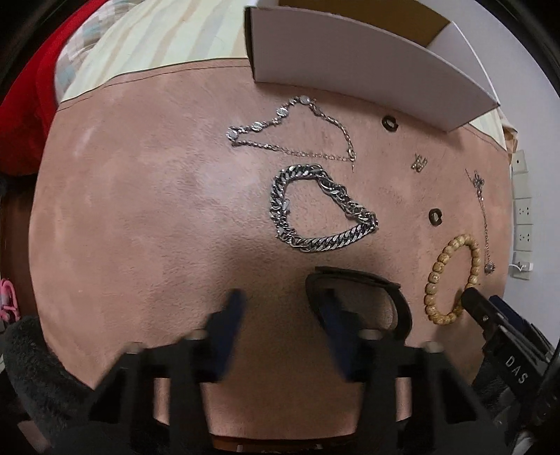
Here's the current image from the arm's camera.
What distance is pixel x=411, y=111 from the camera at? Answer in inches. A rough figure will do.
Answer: 5 in.
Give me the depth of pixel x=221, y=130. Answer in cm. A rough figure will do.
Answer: 12 cm.
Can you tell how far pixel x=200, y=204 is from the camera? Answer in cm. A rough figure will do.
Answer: 12 cm.
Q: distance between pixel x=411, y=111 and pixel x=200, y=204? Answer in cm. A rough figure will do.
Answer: 17 cm.
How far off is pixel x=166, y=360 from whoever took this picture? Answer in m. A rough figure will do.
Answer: 0.06 m.
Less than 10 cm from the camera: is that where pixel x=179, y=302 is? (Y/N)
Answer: N.
